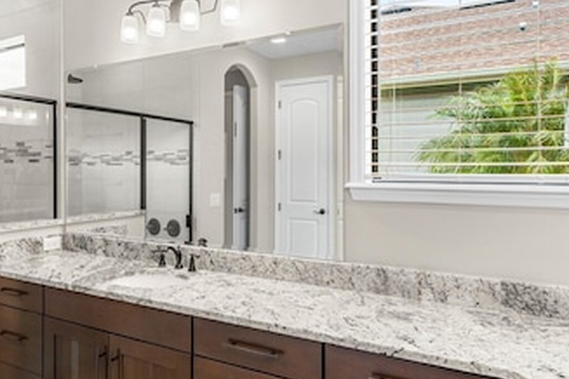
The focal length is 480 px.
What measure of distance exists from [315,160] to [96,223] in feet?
4.99

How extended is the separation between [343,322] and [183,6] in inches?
65.6

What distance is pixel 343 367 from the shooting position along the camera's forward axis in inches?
60.2

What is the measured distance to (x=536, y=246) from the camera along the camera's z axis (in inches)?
71.0

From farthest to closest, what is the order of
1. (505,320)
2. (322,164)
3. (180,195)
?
(180,195) → (322,164) → (505,320)

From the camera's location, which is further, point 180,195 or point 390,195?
point 180,195

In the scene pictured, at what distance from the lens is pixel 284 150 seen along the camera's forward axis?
7.22ft

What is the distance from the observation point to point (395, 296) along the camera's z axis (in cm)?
198

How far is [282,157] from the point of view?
221 centimetres

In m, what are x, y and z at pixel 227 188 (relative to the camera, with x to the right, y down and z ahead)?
(-0.30, -0.01, 2.38)

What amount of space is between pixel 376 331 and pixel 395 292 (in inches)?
17.5

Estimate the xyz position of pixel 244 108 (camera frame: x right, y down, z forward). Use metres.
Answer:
(-0.20, -0.40, 2.30)

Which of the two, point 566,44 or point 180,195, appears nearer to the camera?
point 566,44

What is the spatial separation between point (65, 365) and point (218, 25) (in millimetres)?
1803

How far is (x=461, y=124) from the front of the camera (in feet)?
6.31

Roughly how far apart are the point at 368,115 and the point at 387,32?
14.0 inches

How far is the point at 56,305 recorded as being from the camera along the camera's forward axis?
2.19 metres

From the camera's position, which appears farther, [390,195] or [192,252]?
[192,252]

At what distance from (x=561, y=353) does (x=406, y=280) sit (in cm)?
60

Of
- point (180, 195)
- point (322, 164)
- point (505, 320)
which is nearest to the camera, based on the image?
point (505, 320)

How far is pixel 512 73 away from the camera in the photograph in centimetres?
183

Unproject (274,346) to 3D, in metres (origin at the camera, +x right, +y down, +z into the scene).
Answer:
(-0.04, 0.53, 1.64)

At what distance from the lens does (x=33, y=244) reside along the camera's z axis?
2.75 meters
